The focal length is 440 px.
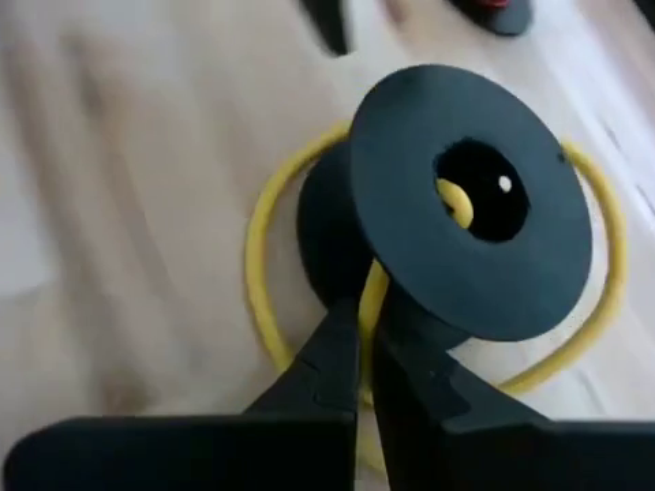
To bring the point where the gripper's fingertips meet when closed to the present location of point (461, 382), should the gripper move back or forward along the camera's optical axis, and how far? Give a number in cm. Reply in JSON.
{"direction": "back", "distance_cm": 4.1}

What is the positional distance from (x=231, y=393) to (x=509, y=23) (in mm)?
204

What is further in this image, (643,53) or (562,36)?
(643,53)

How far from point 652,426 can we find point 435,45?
17.3cm

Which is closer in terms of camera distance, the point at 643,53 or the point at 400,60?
the point at 400,60

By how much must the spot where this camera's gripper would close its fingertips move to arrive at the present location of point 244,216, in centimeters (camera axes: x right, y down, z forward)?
(-3.1, -2.7, 0.6)

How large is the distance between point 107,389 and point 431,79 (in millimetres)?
99

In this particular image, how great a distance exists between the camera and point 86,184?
101mm

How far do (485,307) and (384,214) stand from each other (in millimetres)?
28

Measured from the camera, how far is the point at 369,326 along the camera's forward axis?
9.3 centimetres

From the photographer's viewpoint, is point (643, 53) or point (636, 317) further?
point (643, 53)

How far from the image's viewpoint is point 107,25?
0.120m

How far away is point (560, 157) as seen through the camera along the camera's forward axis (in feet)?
0.378

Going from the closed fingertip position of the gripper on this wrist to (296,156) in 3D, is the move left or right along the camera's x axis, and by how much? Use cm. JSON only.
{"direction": "left", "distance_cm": 1.8}

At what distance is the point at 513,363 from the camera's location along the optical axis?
0.441ft

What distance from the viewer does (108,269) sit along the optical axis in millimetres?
97

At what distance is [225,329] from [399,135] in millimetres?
59

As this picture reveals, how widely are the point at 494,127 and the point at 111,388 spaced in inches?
4.11

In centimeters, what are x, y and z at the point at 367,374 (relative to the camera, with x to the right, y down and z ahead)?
(0.9, 2.8, 9.4)

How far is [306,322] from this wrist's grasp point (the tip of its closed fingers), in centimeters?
1.5

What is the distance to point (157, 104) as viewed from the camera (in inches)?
4.61

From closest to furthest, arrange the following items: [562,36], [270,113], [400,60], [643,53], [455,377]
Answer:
[455,377]
[270,113]
[400,60]
[562,36]
[643,53]

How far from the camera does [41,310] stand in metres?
0.088

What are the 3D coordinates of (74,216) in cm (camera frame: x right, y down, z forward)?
(-5.6, -0.7, 9.8)

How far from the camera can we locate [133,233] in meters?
0.102

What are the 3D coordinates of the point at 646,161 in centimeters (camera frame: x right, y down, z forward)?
(15.6, -4.1, 21.7)

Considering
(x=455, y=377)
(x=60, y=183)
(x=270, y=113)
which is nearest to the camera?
(x=455, y=377)
